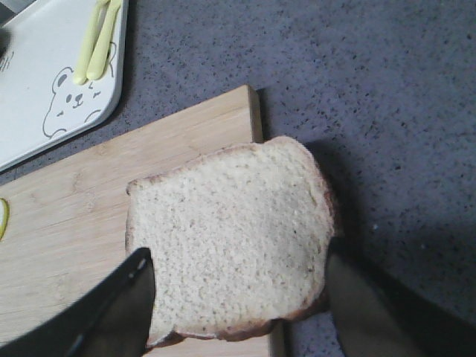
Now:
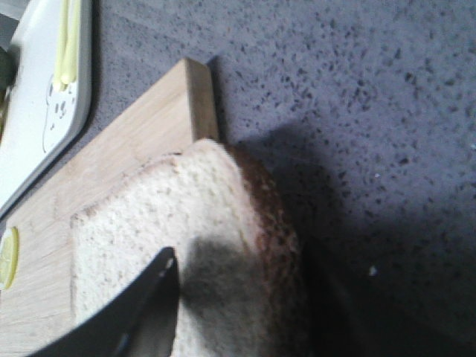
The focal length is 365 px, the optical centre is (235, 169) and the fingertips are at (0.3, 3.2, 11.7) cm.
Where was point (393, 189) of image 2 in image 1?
[391, 182]
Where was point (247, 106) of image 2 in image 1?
[288, 125]
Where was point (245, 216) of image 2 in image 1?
[316, 181]
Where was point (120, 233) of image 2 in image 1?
[193, 193]
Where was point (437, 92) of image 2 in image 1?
[419, 134]
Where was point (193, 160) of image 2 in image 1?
[272, 147]
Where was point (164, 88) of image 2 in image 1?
[224, 101]
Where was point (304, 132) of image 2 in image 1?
[333, 146]
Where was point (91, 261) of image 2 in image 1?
[154, 215]
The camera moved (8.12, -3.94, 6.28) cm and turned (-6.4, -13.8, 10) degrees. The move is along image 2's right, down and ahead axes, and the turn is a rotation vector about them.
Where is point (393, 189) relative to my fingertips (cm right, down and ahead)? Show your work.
Same point in image 1: (391, 182)
Lens distortion: small
Without the rotation = (391, 182) rotated by (6.4, 13.8, -10) degrees = (507, 100)
Shift in x = 507 - 393 = 114 px
Pixels from centre = 507 - 235 = 272 px
Depth = (focal length * move right - pixels from centre * move ahead) / shift = (365 * 8.12 - 272 * 6.28) / 114 = (2963.8 - 1708.16) / 114 = 1255.64 / 114 = 11.0 cm
Right of the camera = (x - centre x) * depth / focal length = (393 - 235) * 11.0 / 365 = 4.8 cm
Down from the camera = (y - centre y) * depth / focal length = (189 - 169) * 11.0 / 365 = 0.6 cm
Offset = (right, down, depth) - fingertips = (4.8, 0.6, 11.0) - (0.3, 3.2, 11.7) = (4.5, -2.6, -0.7) cm
Between the fingers? no
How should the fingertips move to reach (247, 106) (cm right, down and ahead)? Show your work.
Same point in image 1: (288, 125)
Lens distortion: small
Without the rotation = (288, 125) rotated by (6.4, 13.8, -10) degrees = (372, 61)
Shift in x = 372 - 247 = 125 px
Pixels from centre = 372 - 235 = 137 px
Depth = (focal length * move right - pixels from centre * move ahead) / shift = (365 * 8.12 - 137 * 6.28) / 125 = (2963.8 - 860.36) / 125 = 2103.44 / 125 = 16.8 cm
Right of the camera = (x - centre x) * depth / focal length = (247 - 235) * 16.8 / 365 = 0.6 cm
Down from the camera = (y - centre y) * depth / focal length = (106 - 169) * 16.8 / 365 = -2.9 cm
Offset = (right, down, depth) - fingertips = (0.6, -2.9, 16.8) - (0.3, 3.2, 11.7) = (0.3, -6.1, 5.1) cm
Between the fingers? no
